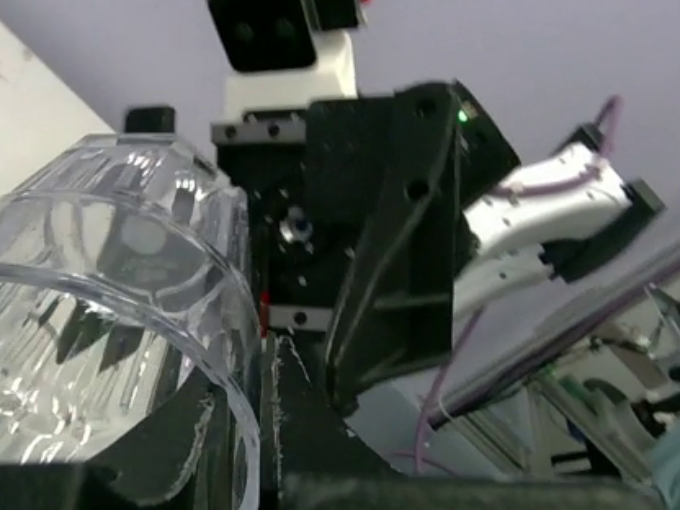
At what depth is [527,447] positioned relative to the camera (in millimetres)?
1185

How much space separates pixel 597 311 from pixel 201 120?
22.61 inches

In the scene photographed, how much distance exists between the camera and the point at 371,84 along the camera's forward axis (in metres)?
0.809

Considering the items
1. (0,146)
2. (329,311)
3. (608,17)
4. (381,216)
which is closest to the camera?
(381,216)

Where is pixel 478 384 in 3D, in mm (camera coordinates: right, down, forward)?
(193, 184, 916)

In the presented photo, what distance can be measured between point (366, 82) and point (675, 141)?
370mm

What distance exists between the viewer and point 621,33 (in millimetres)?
744

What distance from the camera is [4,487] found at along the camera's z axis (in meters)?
0.033

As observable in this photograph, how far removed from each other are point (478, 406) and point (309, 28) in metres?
0.761

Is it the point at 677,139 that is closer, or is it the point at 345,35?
the point at 345,35

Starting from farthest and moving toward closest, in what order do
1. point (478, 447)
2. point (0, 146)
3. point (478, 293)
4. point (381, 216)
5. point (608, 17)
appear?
point (478, 447), point (608, 17), point (0, 146), point (478, 293), point (381, 216)

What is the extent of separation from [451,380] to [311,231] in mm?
716

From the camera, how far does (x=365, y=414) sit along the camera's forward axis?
2.794 ft

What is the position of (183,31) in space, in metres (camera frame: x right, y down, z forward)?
(-0.203, -0.290, 0.816)

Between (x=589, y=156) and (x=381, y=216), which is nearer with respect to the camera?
(x=381, y=216)

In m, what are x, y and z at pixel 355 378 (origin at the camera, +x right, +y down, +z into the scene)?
(0.004, 0.036, 0.187)

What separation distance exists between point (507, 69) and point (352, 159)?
58.7 centimetres

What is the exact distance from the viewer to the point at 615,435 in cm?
146.6

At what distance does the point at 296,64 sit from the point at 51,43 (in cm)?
71.4

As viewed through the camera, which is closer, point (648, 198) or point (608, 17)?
point (648, 198)

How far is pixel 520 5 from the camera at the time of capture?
0.748 meters

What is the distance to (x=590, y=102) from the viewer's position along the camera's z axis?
0.778m

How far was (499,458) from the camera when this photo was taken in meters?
1.068
